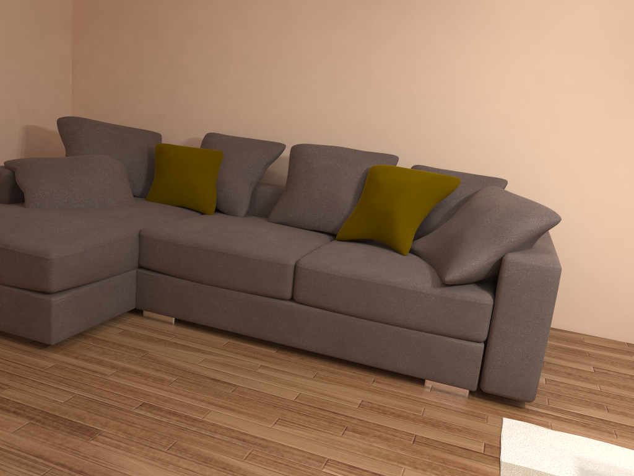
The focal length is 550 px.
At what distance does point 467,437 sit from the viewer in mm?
2400

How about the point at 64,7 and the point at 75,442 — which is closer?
the point at 75,442

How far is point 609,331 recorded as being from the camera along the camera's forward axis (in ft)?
12.5

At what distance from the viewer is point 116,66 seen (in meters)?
4.78

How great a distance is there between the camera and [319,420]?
7.92 feet

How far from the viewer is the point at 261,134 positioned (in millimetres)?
4431

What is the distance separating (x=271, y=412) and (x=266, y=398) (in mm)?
125

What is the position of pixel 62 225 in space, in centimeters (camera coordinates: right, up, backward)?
(-139, 7, -300)

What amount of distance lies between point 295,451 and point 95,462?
2.42 ft

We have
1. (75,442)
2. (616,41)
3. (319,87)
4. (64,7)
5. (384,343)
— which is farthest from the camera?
(64,7)

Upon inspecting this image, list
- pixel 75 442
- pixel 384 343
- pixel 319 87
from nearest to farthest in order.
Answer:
1. pixel 75 442
2. pixel 384 343
3. pixel 319 87

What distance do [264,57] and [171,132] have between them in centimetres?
106

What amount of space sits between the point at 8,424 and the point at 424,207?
227 cm

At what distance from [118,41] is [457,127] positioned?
2971mm

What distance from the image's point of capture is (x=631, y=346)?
3.72 m

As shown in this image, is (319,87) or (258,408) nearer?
(258,408)

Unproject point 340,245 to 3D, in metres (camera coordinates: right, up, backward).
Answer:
(0.14, -0.04, -3.31)

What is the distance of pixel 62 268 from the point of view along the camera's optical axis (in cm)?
271

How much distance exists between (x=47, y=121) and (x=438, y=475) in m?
4.32

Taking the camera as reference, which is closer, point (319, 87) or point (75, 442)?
point (75, 442)

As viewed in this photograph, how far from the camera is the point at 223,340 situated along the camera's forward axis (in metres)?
3.14

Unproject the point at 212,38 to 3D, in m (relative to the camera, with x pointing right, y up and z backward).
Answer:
(-0.85, 1.61, -4.43)

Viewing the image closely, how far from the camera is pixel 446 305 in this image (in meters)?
2.68
